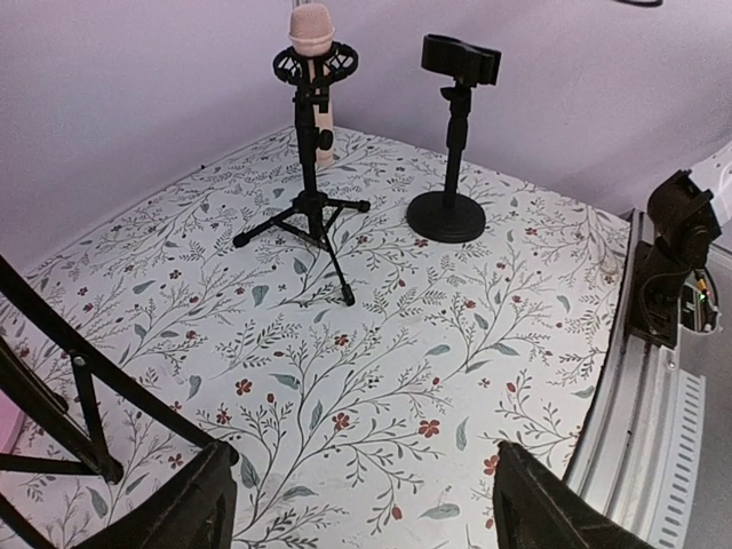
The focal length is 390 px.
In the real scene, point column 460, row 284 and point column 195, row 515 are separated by 392 mm, point to point.
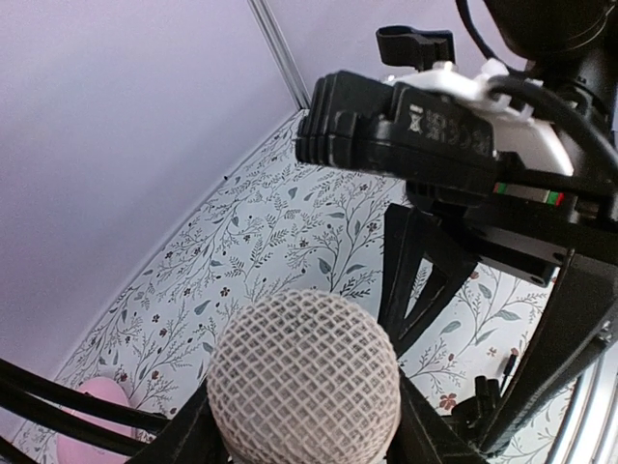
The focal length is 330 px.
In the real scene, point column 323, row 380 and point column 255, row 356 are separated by 16 mm, point to point.
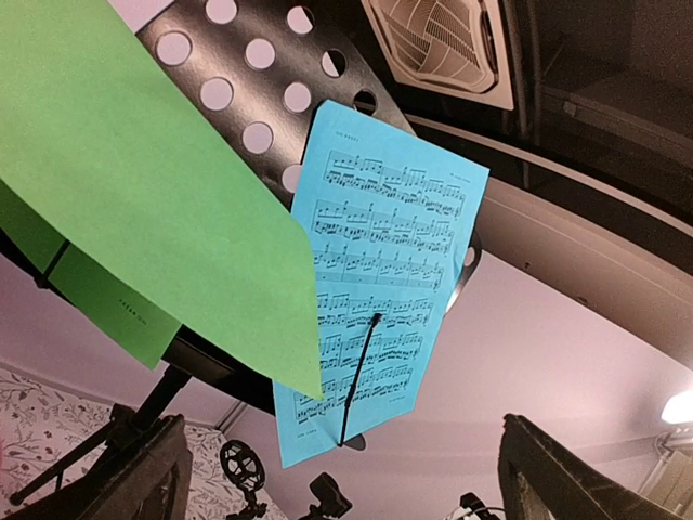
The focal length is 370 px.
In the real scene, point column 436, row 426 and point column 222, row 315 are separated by 875 mm, point to point.
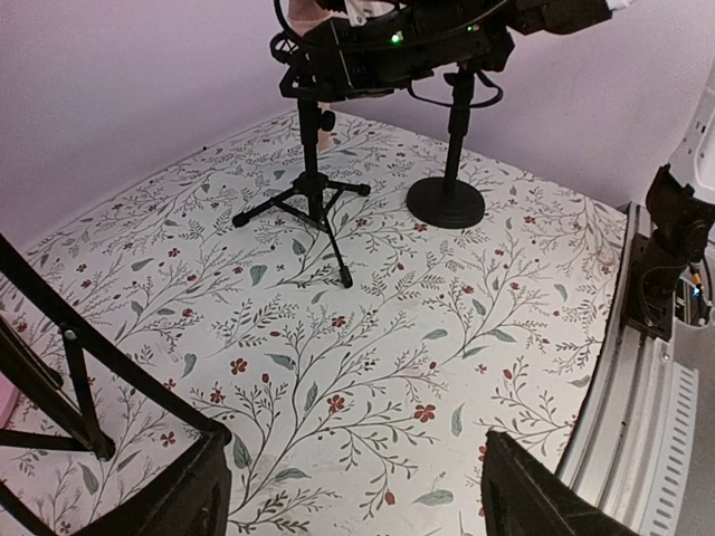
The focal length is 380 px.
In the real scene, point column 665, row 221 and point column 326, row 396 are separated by 399 mm, point to point.
